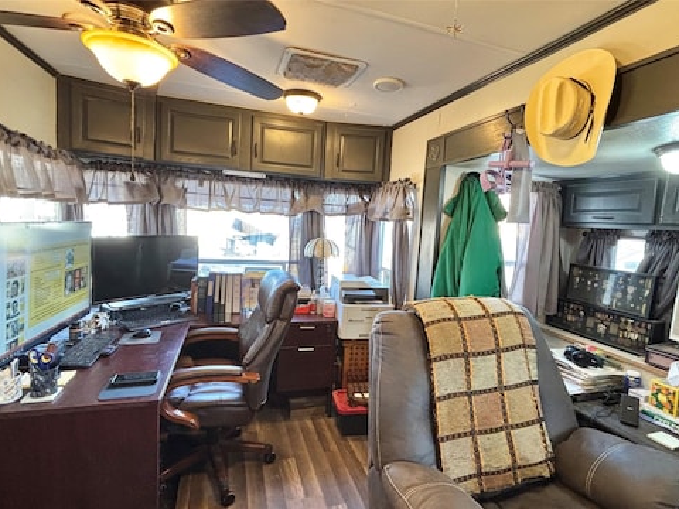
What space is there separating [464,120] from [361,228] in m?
1.38

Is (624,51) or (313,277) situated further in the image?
(313,277)

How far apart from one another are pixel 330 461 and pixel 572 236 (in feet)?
7.93

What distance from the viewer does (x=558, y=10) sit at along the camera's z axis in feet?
4.39

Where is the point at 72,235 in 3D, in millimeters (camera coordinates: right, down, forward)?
(-1385, -100, 1936)

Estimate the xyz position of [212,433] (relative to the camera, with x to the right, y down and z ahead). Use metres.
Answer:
(-0.74, 1.05, 2.17)

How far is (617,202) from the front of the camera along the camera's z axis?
2.27m

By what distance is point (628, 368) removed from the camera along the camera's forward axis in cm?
202

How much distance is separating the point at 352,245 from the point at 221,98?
1.57 metres

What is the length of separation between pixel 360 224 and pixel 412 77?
4.79ft

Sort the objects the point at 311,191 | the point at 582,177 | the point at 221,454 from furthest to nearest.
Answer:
1. the point at 311,191
2. the point at 582,177
3. the point at 221,454

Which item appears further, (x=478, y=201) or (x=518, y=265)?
(x=518, y=265)

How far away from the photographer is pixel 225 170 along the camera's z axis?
9.40 feet

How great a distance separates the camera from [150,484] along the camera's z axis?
1424 mm

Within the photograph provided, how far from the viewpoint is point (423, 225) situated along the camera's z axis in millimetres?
2578

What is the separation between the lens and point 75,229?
1961 millimetres

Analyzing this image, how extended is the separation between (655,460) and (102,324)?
2653 mm

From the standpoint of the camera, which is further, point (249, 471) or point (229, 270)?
point (229, 270)

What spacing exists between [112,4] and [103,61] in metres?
0.21

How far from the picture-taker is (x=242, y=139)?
279 cm

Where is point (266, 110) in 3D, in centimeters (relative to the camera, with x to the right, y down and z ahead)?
(-55, -110, 280)

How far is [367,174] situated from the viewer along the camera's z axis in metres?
3.09

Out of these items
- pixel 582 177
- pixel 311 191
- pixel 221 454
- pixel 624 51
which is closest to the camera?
pixel 624 51
